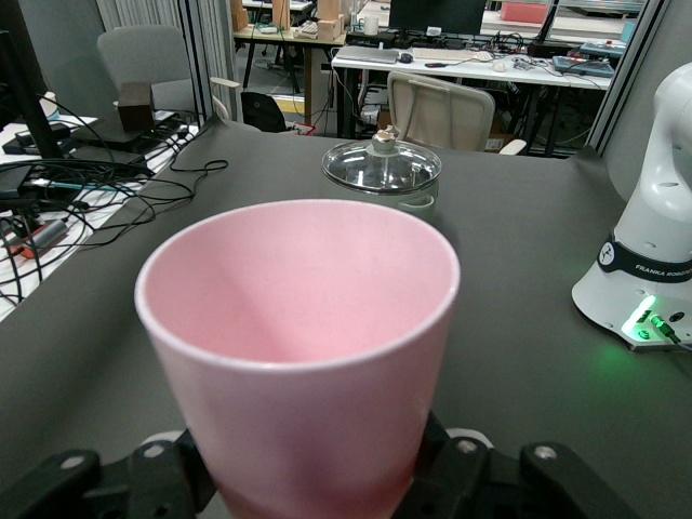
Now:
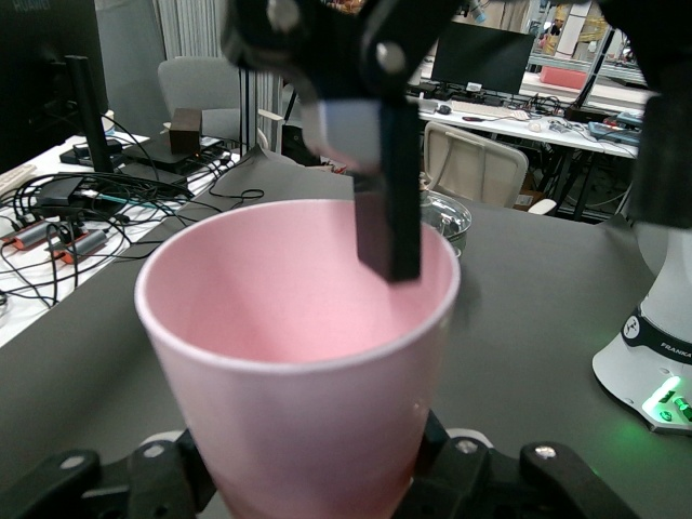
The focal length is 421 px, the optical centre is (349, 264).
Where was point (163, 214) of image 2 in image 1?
[124, 196]
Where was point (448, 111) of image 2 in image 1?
[409, 60]
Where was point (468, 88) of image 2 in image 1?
[428, 33]
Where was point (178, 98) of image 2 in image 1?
[124, 72]
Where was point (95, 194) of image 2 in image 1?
[47, 182]
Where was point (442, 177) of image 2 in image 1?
[410, 128]
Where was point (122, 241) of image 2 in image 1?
[84, 229]
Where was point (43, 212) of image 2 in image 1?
out of view
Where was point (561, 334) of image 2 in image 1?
[540, 270]
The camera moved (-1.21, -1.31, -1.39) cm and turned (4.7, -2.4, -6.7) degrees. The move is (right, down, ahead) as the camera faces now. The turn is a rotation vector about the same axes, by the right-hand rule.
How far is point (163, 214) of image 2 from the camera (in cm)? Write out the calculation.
Same point in image 1: (124, 196)
Lens distortion: small
With the camera's turn undone = (124, 196) rotated by (-4.7, 2.4, 6.7) degrees = (156, 208)
Shift in x = 156 - 163 = -7 px, too small to triangulate
Depth by eye ≈ 99.3 cm
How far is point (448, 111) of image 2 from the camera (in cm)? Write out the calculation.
Same point in image 1: (409, 60)
Lens distortion: small
With the camera's turn undone = (409, 60) rotated by (-4.7, 2.4, 6.7) degrees = (446, 109)
Shift in x = 446 - 448 = -2 px, too small to triangulate
Depth by eye ≈ 224.2 cm
